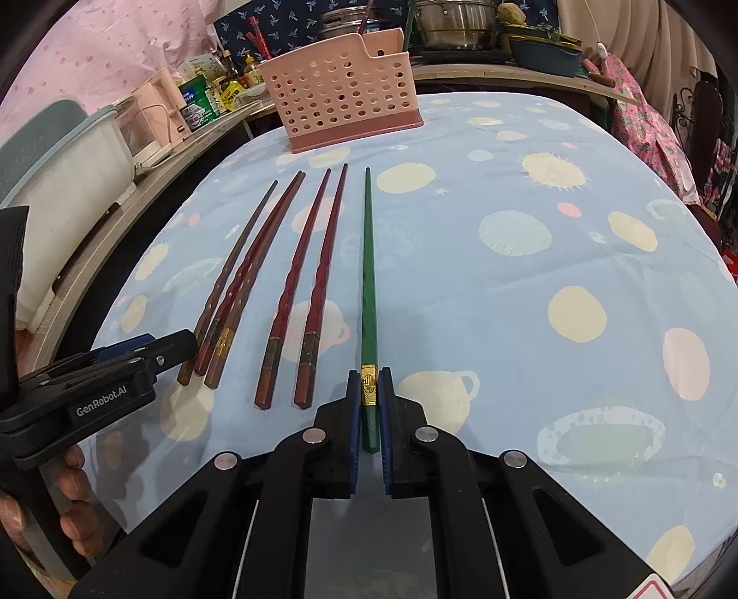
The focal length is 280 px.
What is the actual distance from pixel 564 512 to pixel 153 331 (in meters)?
0.282

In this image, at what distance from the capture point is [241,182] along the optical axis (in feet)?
1.096

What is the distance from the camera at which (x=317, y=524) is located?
9.5 cm

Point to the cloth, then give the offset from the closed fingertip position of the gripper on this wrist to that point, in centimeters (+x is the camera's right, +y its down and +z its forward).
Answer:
(577, 240), offset (13.4, -8.2, 1.8)

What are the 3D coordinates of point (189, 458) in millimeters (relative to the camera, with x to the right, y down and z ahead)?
(-104, 86, 124)

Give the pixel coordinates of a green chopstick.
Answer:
[369,277]

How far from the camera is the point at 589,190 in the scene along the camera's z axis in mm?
173

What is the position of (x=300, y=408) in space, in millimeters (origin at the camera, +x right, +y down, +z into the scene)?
(-35, 49, 131)

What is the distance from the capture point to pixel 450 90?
1.803 feet

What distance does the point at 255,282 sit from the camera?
195mm

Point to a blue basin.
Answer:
[544,55]

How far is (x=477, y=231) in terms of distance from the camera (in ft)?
0.564

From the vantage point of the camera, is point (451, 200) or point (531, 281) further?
point (451, 200)

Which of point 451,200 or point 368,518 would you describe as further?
point 451,200

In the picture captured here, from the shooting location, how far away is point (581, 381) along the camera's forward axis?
0.102 meters

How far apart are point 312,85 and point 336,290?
0.288m

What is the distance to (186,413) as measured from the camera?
0.468 ft

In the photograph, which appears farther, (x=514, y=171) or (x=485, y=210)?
(x=514, y=171)

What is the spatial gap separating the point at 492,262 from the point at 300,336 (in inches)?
4.66

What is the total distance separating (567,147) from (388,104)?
22.1cm
